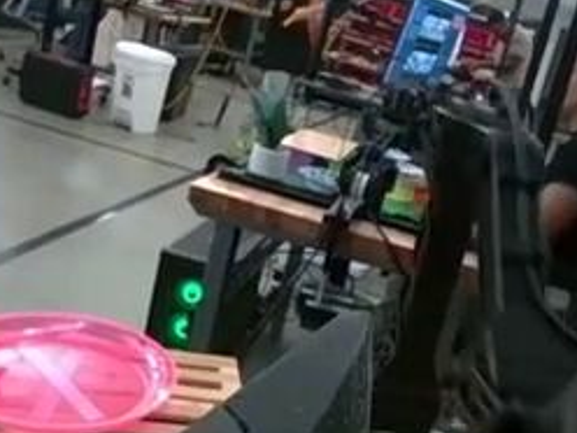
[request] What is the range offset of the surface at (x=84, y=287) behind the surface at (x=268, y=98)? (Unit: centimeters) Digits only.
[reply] 93
